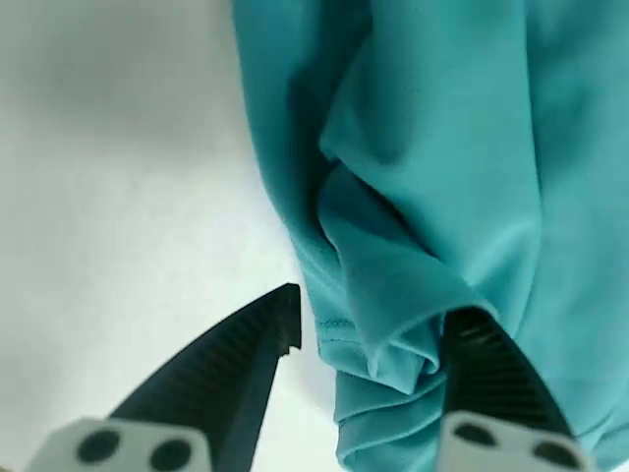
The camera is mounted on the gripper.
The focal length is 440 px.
Question: How far does the point at [85, 407] lie from the point of view of this shot, in m? A rough figure will do.
Answer: 0.20

Question: what's the real distance the point at [318, 300] to the point at [50, 137]
Give it in m. A rough figure will do.
Answer: 0.11

Question: checking depth order, the point at [50, 137] or the point at [143, 403] nearer the camera?
Answer: point at [143, 403]

